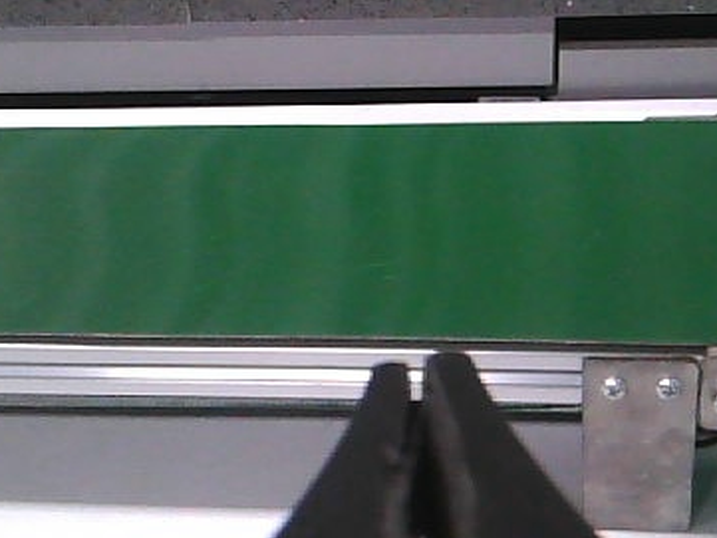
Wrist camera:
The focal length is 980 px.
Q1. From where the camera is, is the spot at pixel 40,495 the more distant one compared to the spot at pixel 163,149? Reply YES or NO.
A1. NO

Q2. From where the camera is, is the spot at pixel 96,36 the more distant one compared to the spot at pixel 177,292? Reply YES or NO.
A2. YES

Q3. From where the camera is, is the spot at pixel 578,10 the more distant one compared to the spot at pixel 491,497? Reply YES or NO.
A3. YES

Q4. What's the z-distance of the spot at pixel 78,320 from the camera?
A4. 32.2 cm

